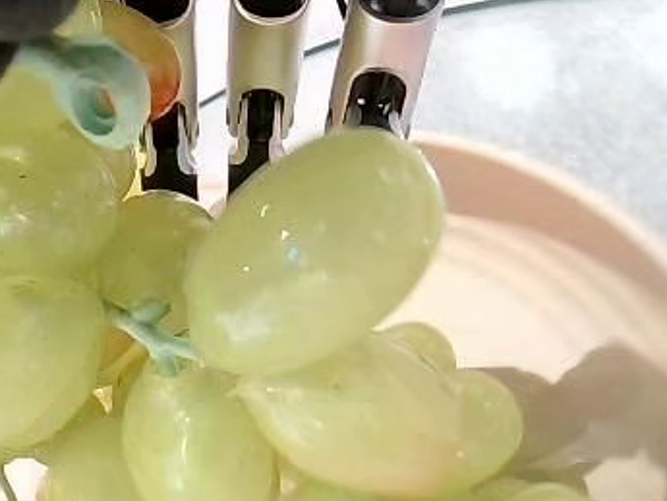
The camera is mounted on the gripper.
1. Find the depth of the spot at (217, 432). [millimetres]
86 millimetres
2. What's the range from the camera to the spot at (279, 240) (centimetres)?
8.2 centimetres
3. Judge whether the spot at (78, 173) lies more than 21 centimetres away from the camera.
no
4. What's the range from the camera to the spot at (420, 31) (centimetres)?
12.0 centimetres
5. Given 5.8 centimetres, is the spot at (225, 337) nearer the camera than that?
no
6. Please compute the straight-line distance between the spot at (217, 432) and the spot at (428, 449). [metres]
0.034 metres
